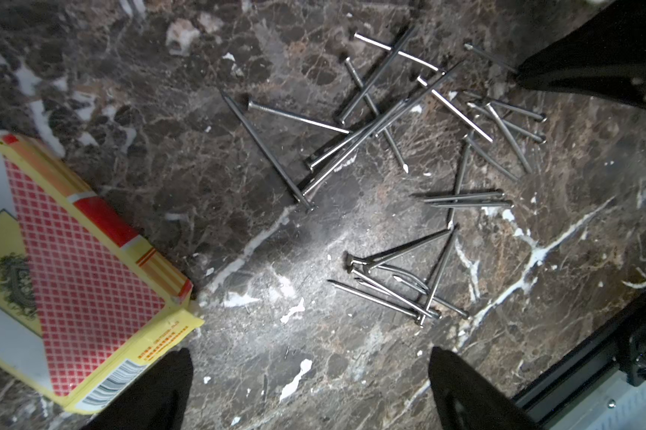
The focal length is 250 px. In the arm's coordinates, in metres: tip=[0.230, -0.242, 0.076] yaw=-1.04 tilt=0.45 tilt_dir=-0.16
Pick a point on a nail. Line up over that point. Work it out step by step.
Nail: pixel (228, 100)
Going straight down, the gripper lands at: (281, 294)
Error right in the image ≈ -0.026 m
Error up in the image ≈ 0.102 m
Image right, in the arm's axes = (cos(yaw), sin(yaw)) = (cos(-1.04), sin(-1.04)) = (0.506, -0.862)
Image up, in the arm's axes = (-sin(yaw), cos(yaw)) = (0.862, 0.506)
Move = error right · image right + error up · image up = -0.026 · (0.506, -0.862) + 0.102 · (0.862, 0.506) = (0.075, 0.074) m
Target = tip + move = (0.230, -0.242) + (0.075, 0.074) = (0.305, -0.168) m
Length of the move = √(0.075² + 0.074²) = 0.105 m
Lined up before the move (within 0.02 m)? 0.105 ≥ 0.02, so no
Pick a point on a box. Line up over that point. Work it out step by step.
Box: pixel (76, 305)
Going straight down, the gripper lands at: (281, 294)
Error right in the image ≈ -0.093 m
Error up in the image ≈ 0.014 m (measured parallel to the ground, though from here the point appears below the landing spot)
Image right, in the arm's axes = (cos(yaw), sin(yaw)) = (cos(-1.04), sin(-1.04)) = (0.506, -0.862)
Image up, in the arm's axes = (-sin(yaw), cos(yaw)) = (0.862, 0.506)
Move = error right · image right + error up · image up = -0.093 · (0.506, -0.862) + 0.014 · (0.862, 0.506) = (-0.035, 0.087) m
Target = tip + move = (0.230, -0.242) + (-0.035, 0.087) = (0.195, -0.155) m
Length of the move = √((-0.035)² + 0.087²) = 0.094 m
Lined up before the move (within 0.02 m)? 0.094 ≥ 0.02, so no
